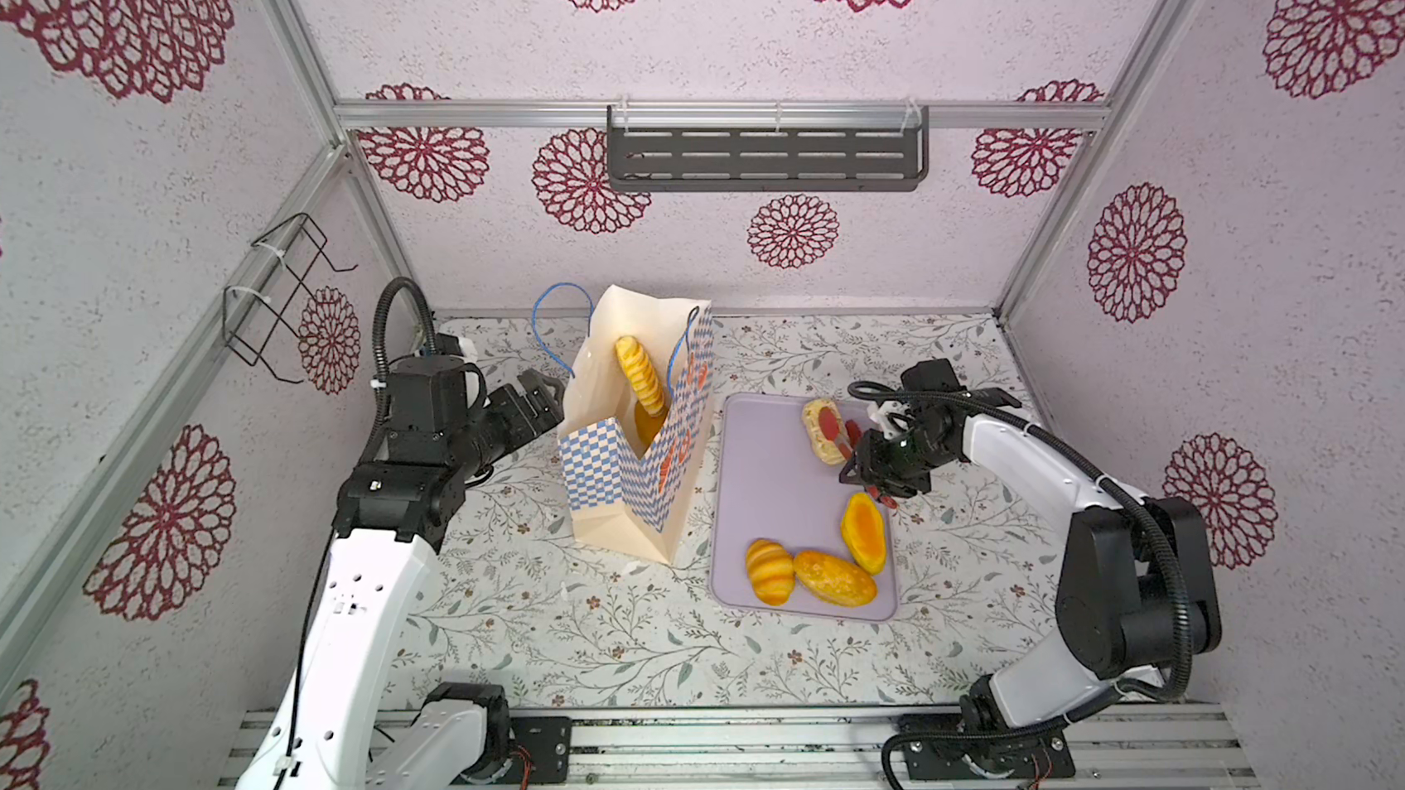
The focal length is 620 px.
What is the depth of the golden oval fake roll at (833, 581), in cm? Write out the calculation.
True size ≈ 11.6 cm
Edge pixels: (793, 561), (873, 601)
Apparent size = √((873 - 793)² + (601 - 561)²) = 89 px
Depth = focal length × true size / apparent size = 620 × 11.6 / 89 = 80.8 cm
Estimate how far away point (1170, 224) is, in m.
0.870
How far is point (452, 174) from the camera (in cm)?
104.3
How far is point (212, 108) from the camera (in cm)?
72.5
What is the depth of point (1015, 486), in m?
0.591
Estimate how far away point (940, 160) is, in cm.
103.5
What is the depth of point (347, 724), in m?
0.399
